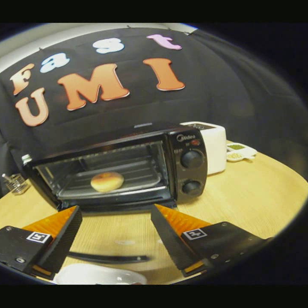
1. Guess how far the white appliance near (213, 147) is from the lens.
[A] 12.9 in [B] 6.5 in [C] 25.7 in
A
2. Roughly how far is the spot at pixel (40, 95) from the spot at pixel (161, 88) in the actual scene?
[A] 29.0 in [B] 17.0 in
A
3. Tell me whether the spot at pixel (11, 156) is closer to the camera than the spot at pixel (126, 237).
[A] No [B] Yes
A
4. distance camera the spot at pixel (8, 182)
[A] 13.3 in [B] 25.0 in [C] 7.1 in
A
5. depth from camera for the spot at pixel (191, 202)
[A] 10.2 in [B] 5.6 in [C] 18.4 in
A
